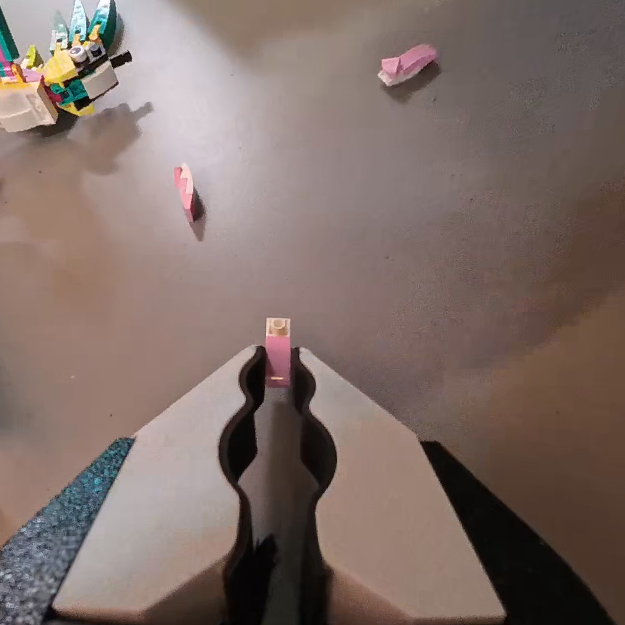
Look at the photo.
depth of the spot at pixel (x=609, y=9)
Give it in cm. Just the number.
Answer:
22.9
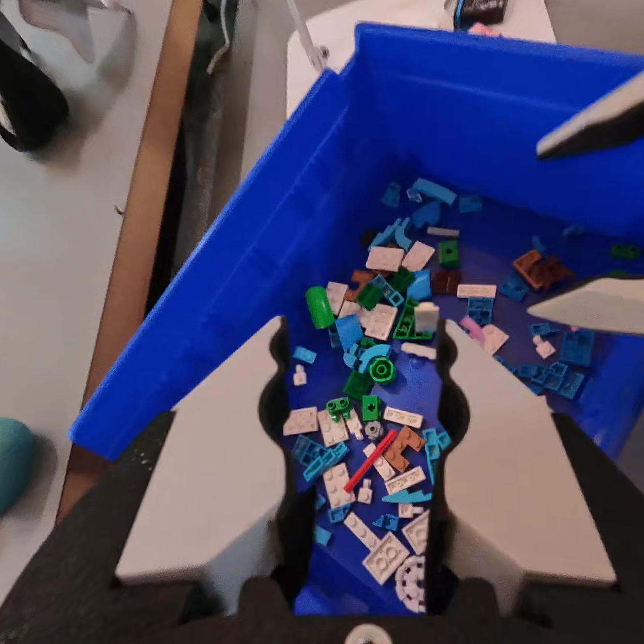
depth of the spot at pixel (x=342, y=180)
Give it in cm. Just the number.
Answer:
29.0
